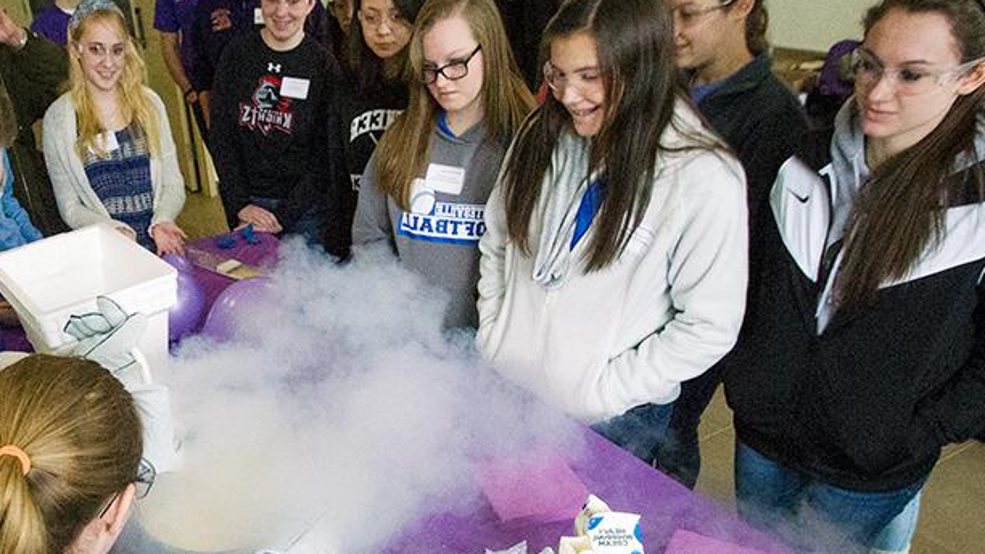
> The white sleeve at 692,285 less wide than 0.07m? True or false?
False
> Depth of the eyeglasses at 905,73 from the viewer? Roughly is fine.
It's roughly 1.3m from the lens.
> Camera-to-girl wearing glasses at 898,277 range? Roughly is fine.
That's 1.4m.
